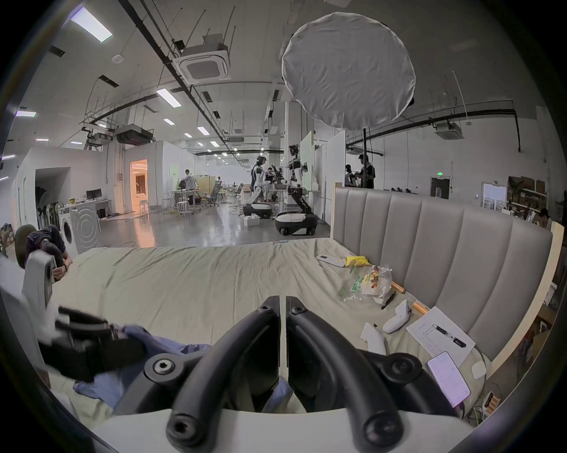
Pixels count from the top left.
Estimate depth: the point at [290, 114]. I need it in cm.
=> That's 528.5 centimetres.
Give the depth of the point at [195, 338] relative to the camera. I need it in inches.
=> Maybe 13.0 inches.
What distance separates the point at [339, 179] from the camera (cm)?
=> It's 265.1 centimetres away.
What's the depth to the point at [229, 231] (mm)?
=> I'd say 3180 millimetres.
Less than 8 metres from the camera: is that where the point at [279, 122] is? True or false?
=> True.
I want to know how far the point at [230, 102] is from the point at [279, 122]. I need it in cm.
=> I'd say 228.8 centimetres.
